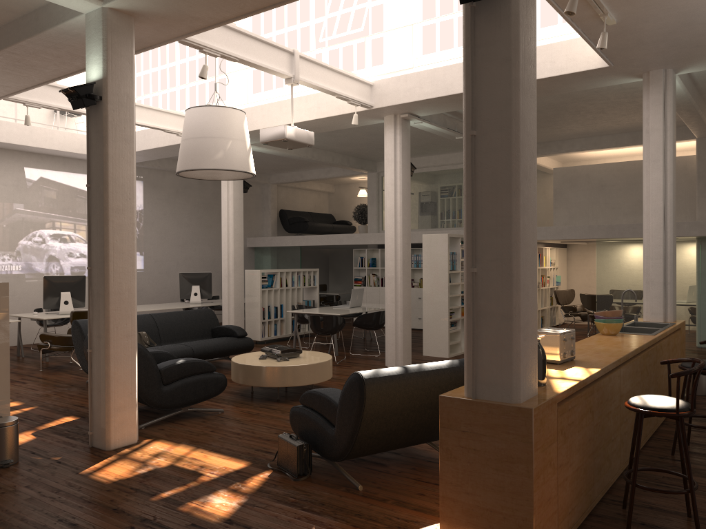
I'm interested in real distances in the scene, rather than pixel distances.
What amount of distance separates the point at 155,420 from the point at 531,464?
17.9 feet

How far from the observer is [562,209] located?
16991 mm

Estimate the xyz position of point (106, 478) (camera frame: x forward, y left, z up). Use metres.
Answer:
(6.02, 2.43, -2.11)

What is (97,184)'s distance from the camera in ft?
22.8

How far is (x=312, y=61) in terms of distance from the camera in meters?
10.1

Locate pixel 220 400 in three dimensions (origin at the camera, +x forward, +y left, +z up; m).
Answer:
(9.36, 2.03, -2.08)

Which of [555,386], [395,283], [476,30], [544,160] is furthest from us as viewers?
[544,160]

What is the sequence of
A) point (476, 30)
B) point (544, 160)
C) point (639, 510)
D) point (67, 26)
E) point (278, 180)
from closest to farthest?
point (476, 30)
point (639, 510)
point (67, 26)
point (544, 160)
point (278, 180)

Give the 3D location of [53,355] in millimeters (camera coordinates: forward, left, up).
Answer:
(12176, 5966, -1819)

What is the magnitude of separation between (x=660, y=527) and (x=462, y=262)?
32.6 ft

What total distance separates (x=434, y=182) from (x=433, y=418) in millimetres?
13663

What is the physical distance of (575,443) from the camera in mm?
4729

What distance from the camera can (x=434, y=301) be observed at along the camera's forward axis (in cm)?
1346

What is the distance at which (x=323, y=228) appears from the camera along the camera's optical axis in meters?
23.2

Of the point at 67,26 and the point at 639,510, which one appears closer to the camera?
the point at 639,510

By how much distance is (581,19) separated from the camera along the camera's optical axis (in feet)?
24.0

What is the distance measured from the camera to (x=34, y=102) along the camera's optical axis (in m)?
11.1

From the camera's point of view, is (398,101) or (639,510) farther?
(398,101)

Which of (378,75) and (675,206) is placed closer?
(675,206)

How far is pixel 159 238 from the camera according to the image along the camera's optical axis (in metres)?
19.2

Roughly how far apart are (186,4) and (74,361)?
802 centimetres

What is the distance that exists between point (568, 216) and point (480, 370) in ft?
45.3

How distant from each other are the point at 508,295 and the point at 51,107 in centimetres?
1030
